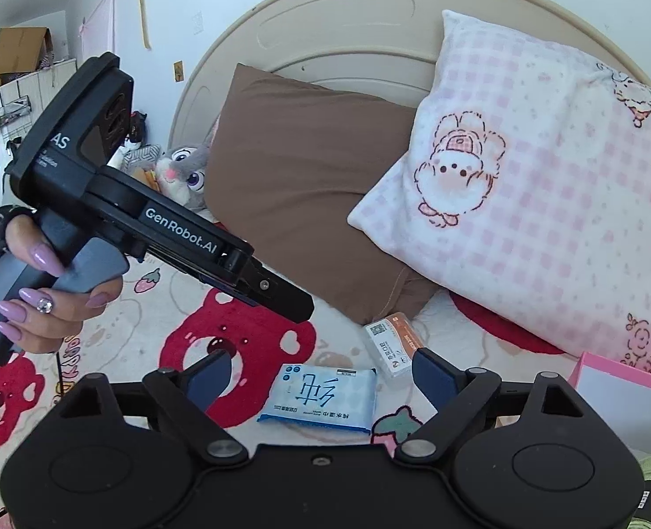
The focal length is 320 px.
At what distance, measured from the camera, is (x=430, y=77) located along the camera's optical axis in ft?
1.609

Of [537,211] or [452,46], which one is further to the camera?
[452,46]

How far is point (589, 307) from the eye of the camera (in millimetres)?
287

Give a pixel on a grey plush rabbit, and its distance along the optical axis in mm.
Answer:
[183, 177], 797 mm

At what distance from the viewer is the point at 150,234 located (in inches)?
4.93

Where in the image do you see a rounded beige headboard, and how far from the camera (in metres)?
[333,31], 0.546 metres

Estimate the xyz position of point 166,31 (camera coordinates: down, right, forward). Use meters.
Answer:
(-0.971, -0.645, 0.982)

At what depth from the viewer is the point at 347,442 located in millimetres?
304

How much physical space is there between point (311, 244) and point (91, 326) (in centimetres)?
46.6

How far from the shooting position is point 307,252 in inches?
20.01

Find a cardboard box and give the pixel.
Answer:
(20, 50)

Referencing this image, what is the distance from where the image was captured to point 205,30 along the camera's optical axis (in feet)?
2.805

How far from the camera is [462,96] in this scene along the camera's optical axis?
13.84 inches

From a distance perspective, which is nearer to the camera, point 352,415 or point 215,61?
point 352,415

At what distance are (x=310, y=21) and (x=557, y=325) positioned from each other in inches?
27.83

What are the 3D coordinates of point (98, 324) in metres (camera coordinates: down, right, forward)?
(0.113, -0.445, 0.521)

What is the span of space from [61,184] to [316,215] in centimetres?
41.1

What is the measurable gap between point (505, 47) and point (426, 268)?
1.051 ft

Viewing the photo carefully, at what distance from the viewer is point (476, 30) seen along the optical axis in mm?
337
